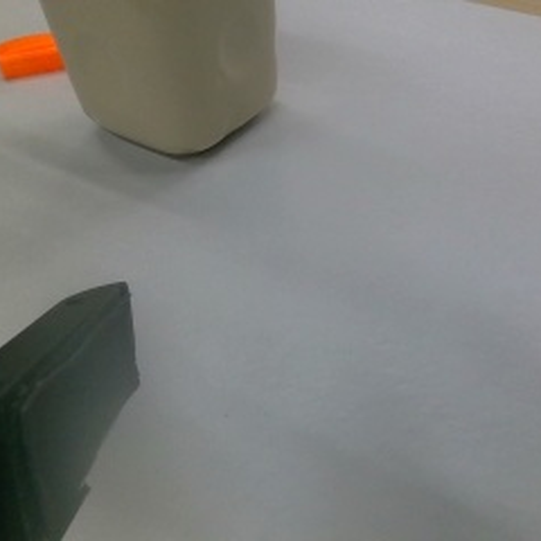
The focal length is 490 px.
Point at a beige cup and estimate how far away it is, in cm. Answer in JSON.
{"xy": [167, 59], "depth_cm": 19.3}
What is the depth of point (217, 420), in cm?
14.4
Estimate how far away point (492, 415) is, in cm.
14.4
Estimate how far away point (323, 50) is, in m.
0.314
